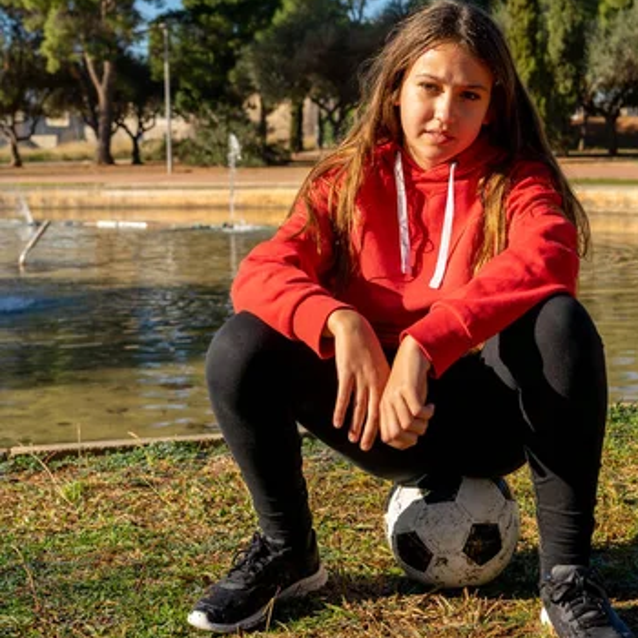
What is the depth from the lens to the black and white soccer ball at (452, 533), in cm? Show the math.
Opposite edges: (385, 533), (519, 533)
True size parallel to the image plane ≈ 28.8 cm
Apparent size = 519 − 385 = 134 px
Focal length ≈ 1160 px
Depth = focal length × true size / apparent size = 1160 × 28.8 / 134 = 249.3 cm
